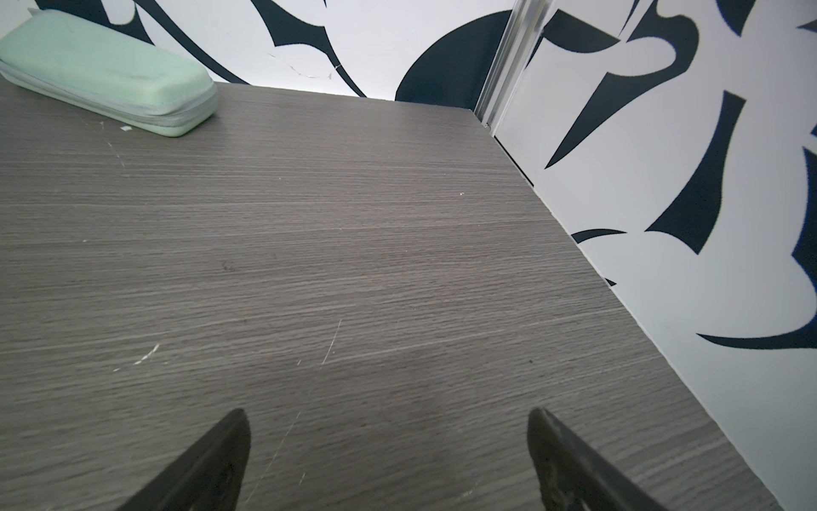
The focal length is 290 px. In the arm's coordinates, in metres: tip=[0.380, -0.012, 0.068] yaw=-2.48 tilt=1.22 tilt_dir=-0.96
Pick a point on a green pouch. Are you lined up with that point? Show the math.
Green pouch: at (105, 70)
Going straight down, the gripper lands at: (374, 455)
Error right in the image ≈ -0.237 m
Error up in the image ≈ 0.236 m
Image right, in the arm's axes = (cos(yaw), sin(yaw)) = (cos(-2.48), sin(-2.48)) = (-0.789, -0.614)
Image up, in the arm's axes = (-sin(yaw), cos(yaw)) = (0.614, -0.789)
Move = error right × image right + error up × image up = -0.237 × (-0.789, -0.614) + 0.236 × (0.614, -0.789) = (0.332, -0.041) m
New position = tip + move = (0.380, -0.012) + (0.332, -0.041) = (0.712, -0.053) m
Length of the move = √(0.332² + (-0.041)²) = 0.335 m
Lined up (within 0.02 m)? 0.335 ≥ 0.02, so no
